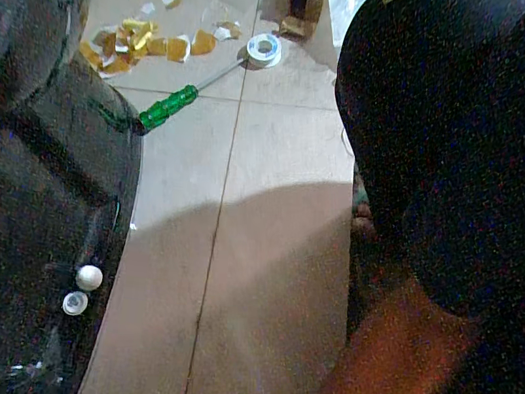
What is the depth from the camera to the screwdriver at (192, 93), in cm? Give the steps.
Edge pixels: (142, 130), (244, 58)
Actual size across the line of sight: about 18.0 cm
Size in the image = sqrt((244 - 142)^2 + (130 - 58)^2) = 125 px
Focal length: about 400 px
Depth = focal length * actual size / size in the image = 400 * 18.0 / 125 = 57.6 cm
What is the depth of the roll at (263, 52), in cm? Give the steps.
Edge pixels: (245, 50), (281, 50)
Actual size across the line of sight: about 5.5 cm
Size in the image = 281 - 245 = 36 px
Depth = focal length * actual size / size in the image = 400 * 5.5 / 36 = 61.1 cm
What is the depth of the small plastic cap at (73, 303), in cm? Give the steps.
Edge pixels: (62, 303), (88, 303)
Actual size across the line of sight: about 2.8 cm
Size in the image = 88 - 62 = 26 px
Depth = focal length * actual size / size in the image = 400 * 2.8 / 26 = 43.1 cm
